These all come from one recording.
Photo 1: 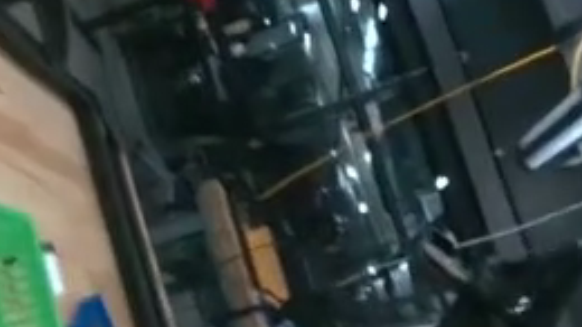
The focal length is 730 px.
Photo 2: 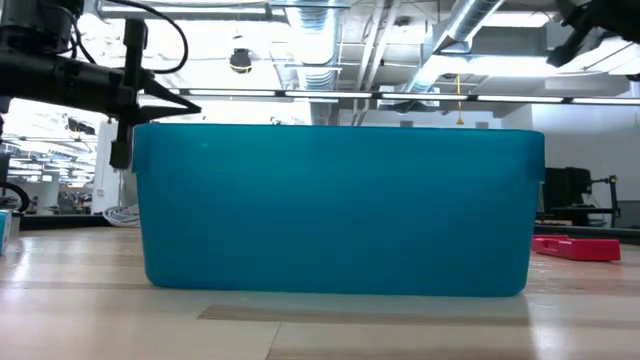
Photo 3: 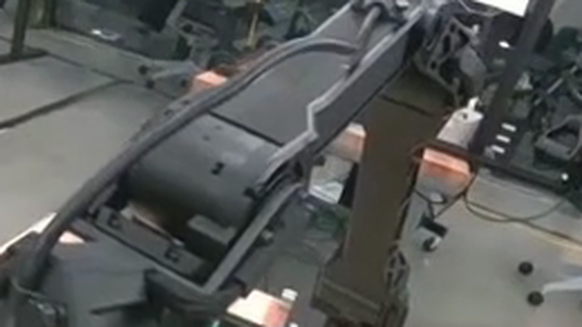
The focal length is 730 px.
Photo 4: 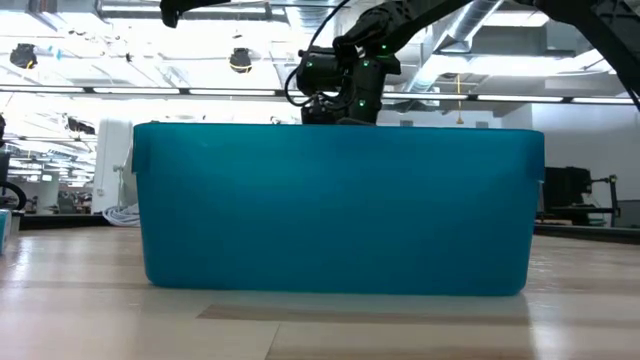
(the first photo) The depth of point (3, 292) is 0.4 m.
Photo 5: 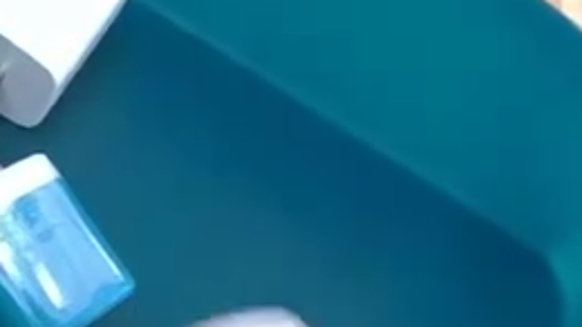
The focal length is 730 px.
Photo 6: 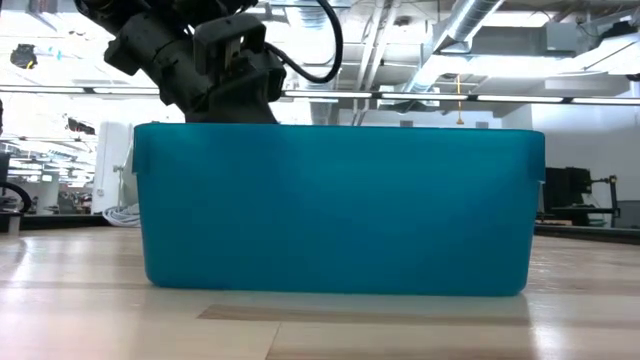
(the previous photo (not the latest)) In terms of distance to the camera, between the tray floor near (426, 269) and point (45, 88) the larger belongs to the tray floor near (426, 269).
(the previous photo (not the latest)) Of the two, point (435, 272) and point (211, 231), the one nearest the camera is point (211, 231).
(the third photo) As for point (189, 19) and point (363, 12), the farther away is point (189, 19).
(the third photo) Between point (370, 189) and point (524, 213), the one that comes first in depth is point (370, 189).
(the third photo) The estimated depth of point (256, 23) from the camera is 4.7 m.
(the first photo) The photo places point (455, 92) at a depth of 4.8 m.
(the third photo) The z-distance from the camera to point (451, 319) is 3.1 m.
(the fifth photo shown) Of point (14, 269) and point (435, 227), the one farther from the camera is point (435, 227).
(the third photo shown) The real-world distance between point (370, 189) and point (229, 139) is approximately 0.3 m.
